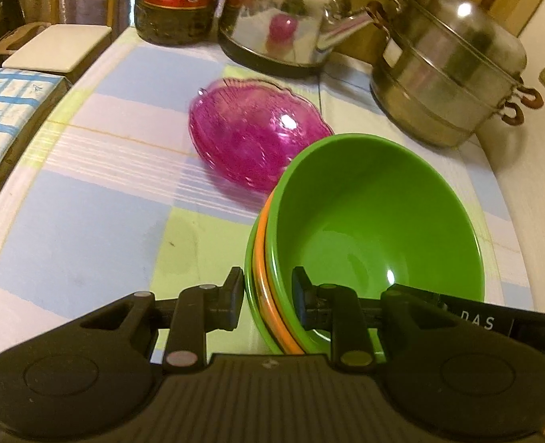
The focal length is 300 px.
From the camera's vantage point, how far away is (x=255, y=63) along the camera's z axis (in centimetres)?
44.5

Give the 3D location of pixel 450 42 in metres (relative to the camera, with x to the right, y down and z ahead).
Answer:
(0.272, -0.266, 0.331)

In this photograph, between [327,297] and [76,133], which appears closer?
[327,297]

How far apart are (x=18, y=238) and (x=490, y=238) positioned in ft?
2.18

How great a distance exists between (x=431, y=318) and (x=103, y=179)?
0.32 metres

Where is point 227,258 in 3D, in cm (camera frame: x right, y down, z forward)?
(-4.4, 3.6, 29.0)

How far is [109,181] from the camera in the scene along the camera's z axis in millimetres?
287

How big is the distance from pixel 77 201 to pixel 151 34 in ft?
1.09

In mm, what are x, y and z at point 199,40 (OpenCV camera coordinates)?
(-134, -328, 460)

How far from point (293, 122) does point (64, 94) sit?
0.82m

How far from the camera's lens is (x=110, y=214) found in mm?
271

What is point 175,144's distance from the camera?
1.106 feet

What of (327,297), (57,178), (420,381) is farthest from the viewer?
(57,178)

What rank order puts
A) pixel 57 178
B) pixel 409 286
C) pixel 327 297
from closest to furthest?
pixel 327 297 → pixel 409 286 → pixel 57 178

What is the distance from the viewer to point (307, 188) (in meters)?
0.19

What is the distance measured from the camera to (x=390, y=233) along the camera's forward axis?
223 mm

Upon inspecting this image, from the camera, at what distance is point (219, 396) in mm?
51

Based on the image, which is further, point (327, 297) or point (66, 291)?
point (66, 291)

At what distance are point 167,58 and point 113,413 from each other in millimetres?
501

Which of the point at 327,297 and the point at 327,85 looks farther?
the point at 327,85

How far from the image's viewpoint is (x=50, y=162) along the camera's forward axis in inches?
10.63

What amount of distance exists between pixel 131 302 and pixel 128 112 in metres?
0.34

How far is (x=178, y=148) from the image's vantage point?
336 mm
